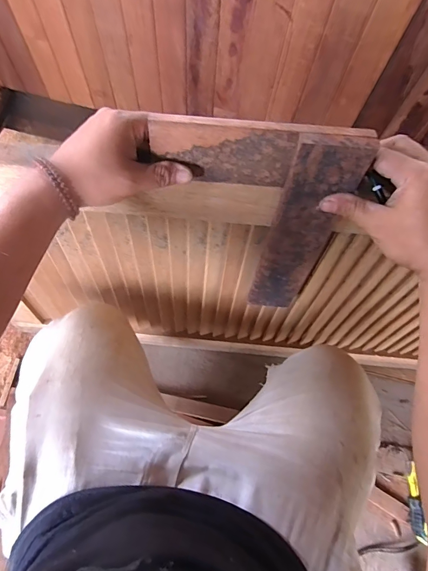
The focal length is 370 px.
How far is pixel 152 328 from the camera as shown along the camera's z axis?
2.421 feet

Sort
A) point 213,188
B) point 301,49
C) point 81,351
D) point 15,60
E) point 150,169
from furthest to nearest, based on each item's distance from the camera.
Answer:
point 15,60, point 301,49, point 81,351, point 213,188, point 150,169

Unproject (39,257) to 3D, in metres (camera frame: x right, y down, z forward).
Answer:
(-0.156, -0.025, 0.323)

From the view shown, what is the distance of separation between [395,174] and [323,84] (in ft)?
1.84

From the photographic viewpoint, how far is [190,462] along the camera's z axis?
17.85 inches

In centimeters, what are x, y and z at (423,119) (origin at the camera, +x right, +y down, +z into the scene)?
(43.3, -34.2, 79.5)

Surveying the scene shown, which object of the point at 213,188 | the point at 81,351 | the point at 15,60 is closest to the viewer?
the point at 213,188

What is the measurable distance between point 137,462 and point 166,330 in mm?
327

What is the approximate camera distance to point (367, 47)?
692 millimetres

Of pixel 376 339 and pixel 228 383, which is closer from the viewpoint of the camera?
pixel 376 339

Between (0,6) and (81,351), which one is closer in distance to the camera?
(81,351)

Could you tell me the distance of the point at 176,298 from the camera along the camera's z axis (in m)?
0.62

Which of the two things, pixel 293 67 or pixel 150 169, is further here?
pixel 293 67

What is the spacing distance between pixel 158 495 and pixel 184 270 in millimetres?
292

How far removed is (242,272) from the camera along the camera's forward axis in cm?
53.3

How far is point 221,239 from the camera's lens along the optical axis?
476mm

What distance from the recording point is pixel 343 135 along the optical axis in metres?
0.32

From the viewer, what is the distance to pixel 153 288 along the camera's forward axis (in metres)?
0.60

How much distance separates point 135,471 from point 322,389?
0.27 m

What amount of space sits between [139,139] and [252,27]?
0.54 m

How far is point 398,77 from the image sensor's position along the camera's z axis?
2.372 feet

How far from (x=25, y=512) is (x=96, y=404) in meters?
0.14

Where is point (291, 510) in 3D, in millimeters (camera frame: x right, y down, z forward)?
(89, 261, 427)
